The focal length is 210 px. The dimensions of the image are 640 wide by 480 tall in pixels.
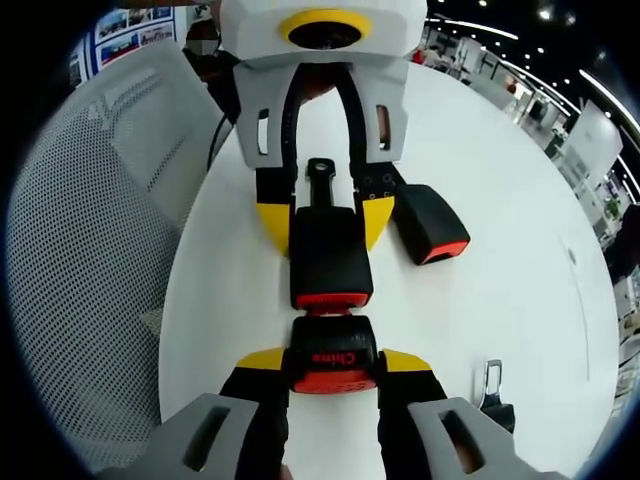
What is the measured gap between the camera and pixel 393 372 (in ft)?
0.27

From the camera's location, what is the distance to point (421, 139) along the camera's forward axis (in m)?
0.29

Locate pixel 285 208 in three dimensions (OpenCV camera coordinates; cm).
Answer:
(-2.7, -2.7, 13.7)

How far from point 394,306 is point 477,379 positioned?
0.11 meters

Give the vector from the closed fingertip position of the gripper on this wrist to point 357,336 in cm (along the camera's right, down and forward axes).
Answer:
(1.4, -1.1, -1.0)

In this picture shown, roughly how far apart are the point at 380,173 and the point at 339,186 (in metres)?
0.09

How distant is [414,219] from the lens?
0.16m

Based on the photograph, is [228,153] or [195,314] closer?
[195,314]

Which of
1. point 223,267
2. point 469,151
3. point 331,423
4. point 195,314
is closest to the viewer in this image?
point 331,423

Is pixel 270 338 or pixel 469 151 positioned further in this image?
pixel 469 151

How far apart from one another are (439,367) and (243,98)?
0.23 metres

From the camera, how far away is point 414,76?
0.61 metres

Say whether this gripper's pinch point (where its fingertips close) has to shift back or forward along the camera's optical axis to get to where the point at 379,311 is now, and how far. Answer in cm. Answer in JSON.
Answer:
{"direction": "forward", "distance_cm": 2.8}

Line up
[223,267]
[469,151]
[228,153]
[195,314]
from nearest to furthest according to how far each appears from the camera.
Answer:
[195,314], [223,267], [228,153], [469,151]

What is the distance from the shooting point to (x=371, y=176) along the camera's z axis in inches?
5.20

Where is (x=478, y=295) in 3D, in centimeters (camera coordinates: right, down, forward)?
(14.8, 4.5, 16.5)

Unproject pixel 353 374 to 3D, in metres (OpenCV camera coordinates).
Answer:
(0.015, 0.071, 0.105)

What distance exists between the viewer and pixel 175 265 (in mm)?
154

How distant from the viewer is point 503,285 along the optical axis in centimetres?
17.3

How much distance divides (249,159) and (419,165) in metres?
0.23

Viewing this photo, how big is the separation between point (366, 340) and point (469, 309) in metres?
0.12

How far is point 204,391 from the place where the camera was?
0.359ft

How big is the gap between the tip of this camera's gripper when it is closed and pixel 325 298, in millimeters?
32

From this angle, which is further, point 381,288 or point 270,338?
point 381,288

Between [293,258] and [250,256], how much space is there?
1.81 inches

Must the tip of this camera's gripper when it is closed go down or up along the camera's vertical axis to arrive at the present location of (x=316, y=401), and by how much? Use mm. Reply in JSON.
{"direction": "down", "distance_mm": 41}

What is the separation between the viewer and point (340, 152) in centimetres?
24.4
